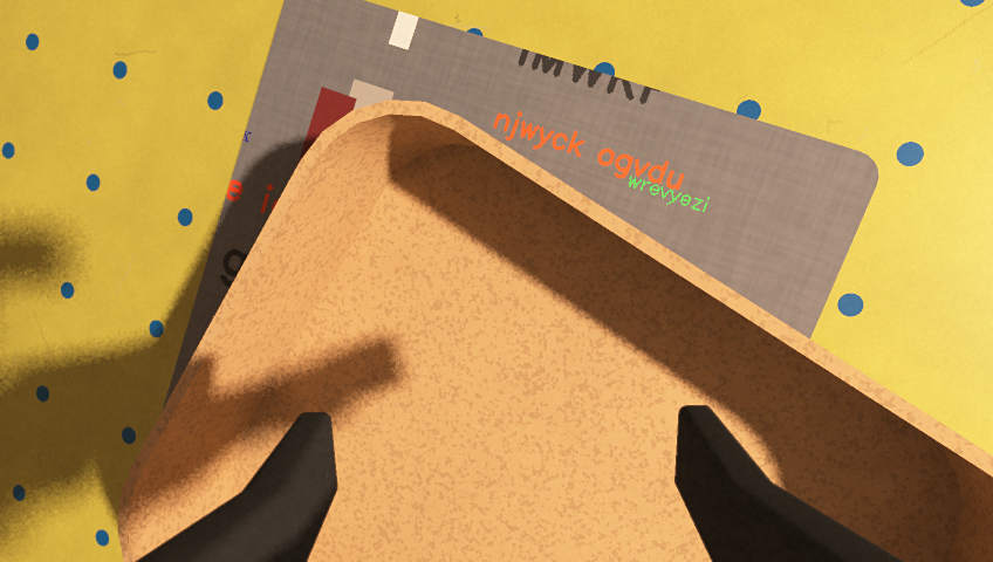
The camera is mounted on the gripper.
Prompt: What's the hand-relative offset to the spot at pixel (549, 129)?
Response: Right by 0.019 meters, up by 0.061 meters, forward by 0.143 meters

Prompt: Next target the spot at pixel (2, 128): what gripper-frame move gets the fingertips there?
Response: Left by 0.255 meters, up by 0.058 meters, forward by 0.219 meters

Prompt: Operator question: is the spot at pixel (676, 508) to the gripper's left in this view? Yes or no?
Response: No

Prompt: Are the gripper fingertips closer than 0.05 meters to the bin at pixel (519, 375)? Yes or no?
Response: No

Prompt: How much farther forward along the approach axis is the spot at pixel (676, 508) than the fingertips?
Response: Approx. 0.094 meters

